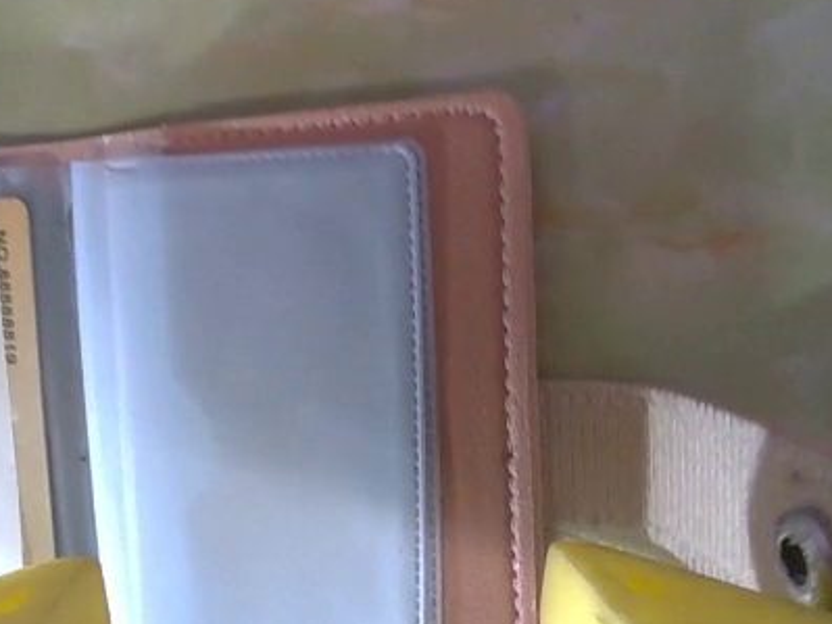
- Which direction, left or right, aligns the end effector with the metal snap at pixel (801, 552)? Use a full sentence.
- With respect to the fingers, the metal snap at pixel (801, 552) is located on the right.
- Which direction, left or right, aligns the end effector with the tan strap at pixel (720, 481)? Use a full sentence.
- With respect to the fingers, the tan strap at pixel (720, 481) is located on the right.
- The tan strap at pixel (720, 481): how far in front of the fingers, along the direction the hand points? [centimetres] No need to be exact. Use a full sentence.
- Measured along the approach axis, the fingertips are short of the tan strap at pixel (720, 481) by 2 centimetres.
